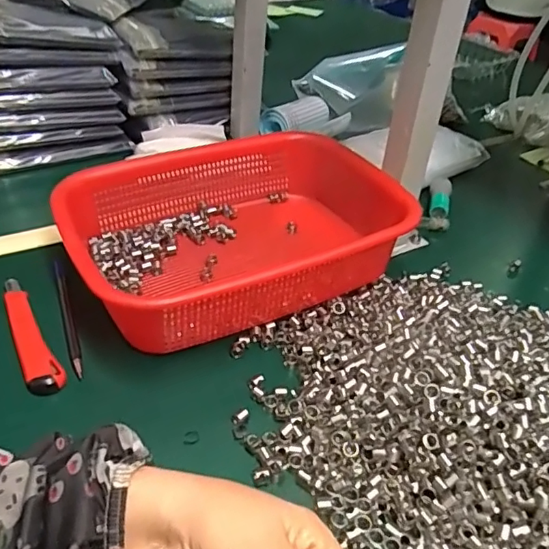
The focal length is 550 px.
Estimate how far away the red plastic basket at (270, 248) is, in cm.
48.8
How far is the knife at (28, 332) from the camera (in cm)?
42.0
